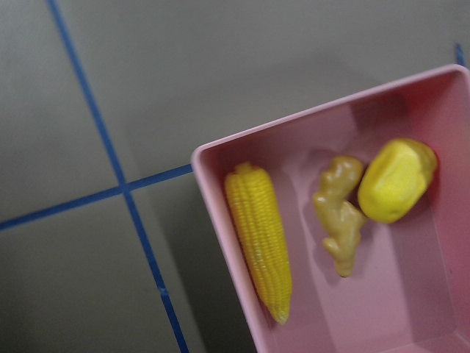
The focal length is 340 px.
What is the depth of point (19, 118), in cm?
38.0
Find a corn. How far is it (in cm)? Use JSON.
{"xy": [250, 194], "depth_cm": 34.7}
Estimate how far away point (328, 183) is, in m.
0.371
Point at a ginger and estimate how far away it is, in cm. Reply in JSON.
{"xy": [341, 220], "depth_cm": 37.0}
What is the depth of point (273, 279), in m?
0.364
